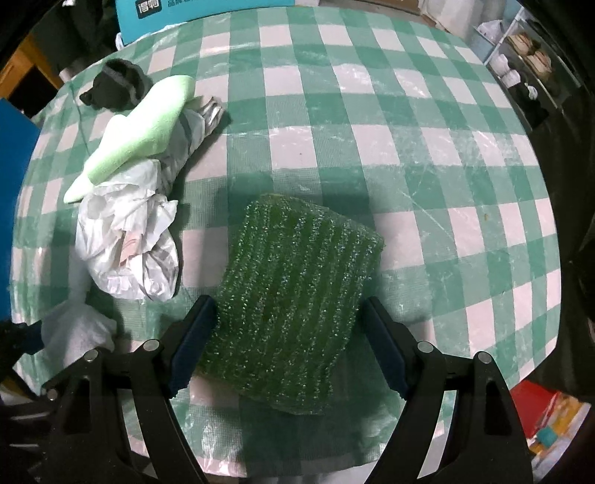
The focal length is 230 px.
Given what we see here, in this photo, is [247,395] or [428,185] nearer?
[247,395]

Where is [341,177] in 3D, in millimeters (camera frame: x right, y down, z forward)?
(34, -41, 140)

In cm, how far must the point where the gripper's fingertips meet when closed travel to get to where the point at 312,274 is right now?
3.1

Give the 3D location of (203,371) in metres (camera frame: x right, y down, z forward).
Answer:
(-0.045, 0.070, 0.102)

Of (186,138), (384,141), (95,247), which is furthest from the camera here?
(384,141)

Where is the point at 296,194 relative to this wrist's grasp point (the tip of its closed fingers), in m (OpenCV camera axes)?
(0.004, -0.065, 0.009)

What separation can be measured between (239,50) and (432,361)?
0.853 feet

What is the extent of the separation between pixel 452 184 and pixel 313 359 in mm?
152

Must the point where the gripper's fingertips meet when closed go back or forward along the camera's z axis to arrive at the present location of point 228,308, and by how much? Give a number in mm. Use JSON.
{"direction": "back", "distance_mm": 20}

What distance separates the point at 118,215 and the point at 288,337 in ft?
0.35

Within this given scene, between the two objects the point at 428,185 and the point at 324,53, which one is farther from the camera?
the point at 324,53

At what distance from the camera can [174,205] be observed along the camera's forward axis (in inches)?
4.64

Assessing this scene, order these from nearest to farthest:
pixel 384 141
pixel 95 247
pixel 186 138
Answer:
pixel 95 247, pixel 186 138, pixel 384 141

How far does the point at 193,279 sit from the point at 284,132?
0.11 metres

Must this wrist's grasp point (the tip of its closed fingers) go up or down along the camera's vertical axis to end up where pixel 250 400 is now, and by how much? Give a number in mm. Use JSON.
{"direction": "down", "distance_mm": 53}

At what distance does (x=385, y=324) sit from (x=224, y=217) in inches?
4.19

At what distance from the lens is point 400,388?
0.200 feet

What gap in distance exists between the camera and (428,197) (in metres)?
0.13

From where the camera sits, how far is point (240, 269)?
0.11 m

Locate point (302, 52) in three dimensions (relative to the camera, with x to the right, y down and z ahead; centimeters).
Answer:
(1.3, -17.2, 15.7)

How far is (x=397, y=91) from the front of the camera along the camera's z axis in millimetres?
150

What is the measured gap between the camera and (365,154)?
0.467ft

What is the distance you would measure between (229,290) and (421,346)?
3.61 inches

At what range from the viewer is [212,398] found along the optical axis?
105 millimetres

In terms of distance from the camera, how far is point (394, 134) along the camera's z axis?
0.14 metres

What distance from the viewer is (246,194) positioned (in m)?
0.14
